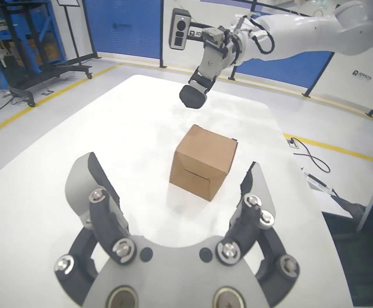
<question>Check whether the carton at <204, 161> measures more than 47 mm from side to side.</question>
<answer>yes</answer>
<question>Tell me how far into the scene the carton at <204, 161> sits, measured from the camera. Answer in mm.</question>
<answer>193 mm</answer>
